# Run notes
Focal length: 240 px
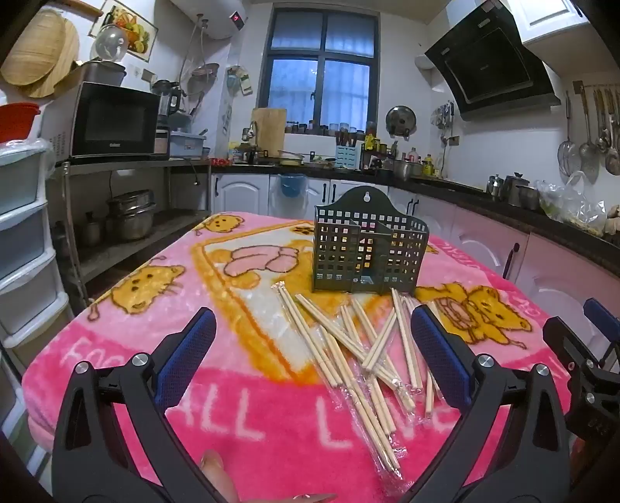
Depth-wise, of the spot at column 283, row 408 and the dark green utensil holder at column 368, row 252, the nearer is the spot at column 283, row 408.
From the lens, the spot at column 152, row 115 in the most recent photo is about 70.2cm away.
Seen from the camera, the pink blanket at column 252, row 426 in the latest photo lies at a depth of 14.2cm.
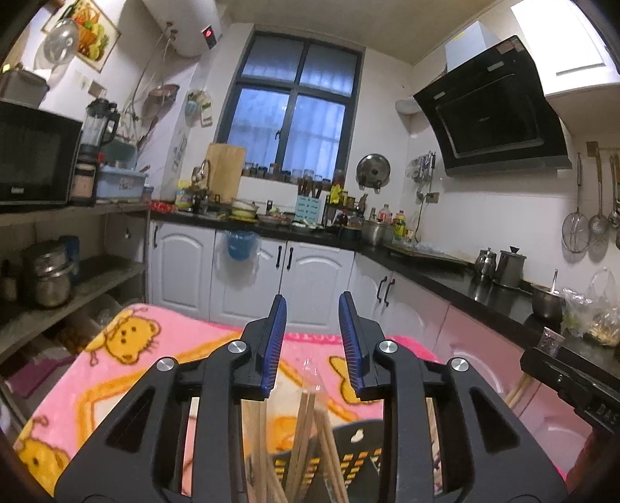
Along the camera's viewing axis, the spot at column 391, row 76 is 183.0cm out.
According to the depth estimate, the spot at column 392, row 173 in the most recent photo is 193.9cm from the camera.
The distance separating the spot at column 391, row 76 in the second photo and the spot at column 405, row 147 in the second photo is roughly 79.0cm.
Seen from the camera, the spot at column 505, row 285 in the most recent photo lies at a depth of 74.8cm.
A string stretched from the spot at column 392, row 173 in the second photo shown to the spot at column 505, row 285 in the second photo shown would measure 144.1cm.
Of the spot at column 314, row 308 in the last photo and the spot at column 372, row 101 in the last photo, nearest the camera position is the spot at column 314, row 308 in the last photo.
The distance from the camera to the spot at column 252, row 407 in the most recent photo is 13.7cm.
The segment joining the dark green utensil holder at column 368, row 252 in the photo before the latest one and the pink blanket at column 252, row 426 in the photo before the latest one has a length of 30.1cm.
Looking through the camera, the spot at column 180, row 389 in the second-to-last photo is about 6.6cm away.
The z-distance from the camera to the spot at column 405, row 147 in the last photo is 193.0cm.
